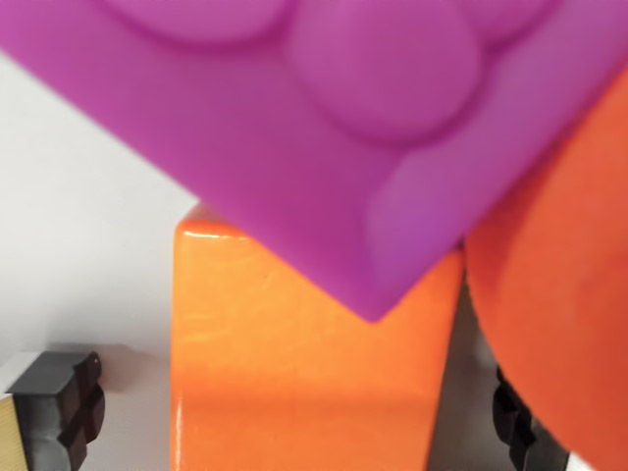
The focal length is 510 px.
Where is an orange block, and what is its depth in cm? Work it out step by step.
Position in the image: (290, 385)
Edges: (171, 339), (446, 349)
Span in the image = √((446 - 171)² + (349 - 339)²) = 275 px
Actual span ≈ 4.3 cm
Distance = focal length · actual span / span in the image = 510 · 4.3 / 275 = 8.0 cm
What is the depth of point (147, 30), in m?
0.037
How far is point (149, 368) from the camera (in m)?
0.106
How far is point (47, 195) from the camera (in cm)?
9.5
